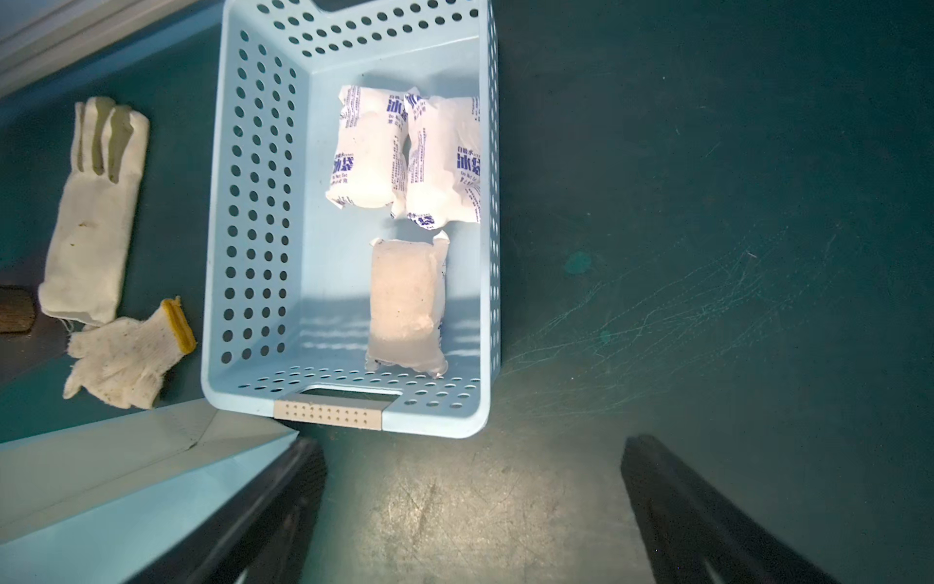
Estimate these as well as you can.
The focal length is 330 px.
[request] Turning the picture 90 degrees clockwise into portrait, which half would hold the basket @ x=287, y=305, the top or bottom?
[reply] top
[request] Which word, left or right, makes 'the plain beige pouch is not to the ___ of the gripper' false from the camera's view?
[reply] left
